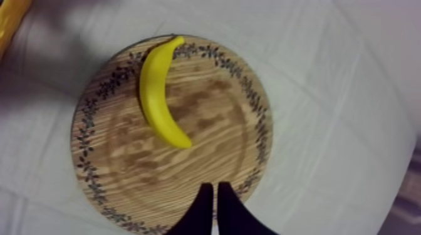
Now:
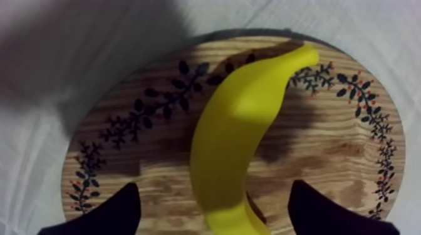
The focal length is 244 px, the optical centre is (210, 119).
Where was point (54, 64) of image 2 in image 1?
[67, 64]
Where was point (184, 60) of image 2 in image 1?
[131, 52]
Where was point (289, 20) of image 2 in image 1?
[172, 29]
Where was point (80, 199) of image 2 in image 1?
[83, 138]
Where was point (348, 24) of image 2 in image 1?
[201, 25]
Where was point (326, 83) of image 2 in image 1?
[194, 52]
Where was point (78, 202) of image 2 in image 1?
[81, 142]
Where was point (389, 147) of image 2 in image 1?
[247, 79]
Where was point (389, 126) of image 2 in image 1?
[240, 67]
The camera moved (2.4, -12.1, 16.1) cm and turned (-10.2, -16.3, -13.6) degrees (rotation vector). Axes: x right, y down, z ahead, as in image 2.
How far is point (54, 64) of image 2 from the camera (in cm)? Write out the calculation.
In image 1: (67, 64)
Lens distortion: too large to triangulate
Depth ≈ 13.5 cm
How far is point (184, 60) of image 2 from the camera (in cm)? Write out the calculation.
In image 1: (131, 52)
Lens distortion: too large to triangulate
Depth ≈ 13.0 cm
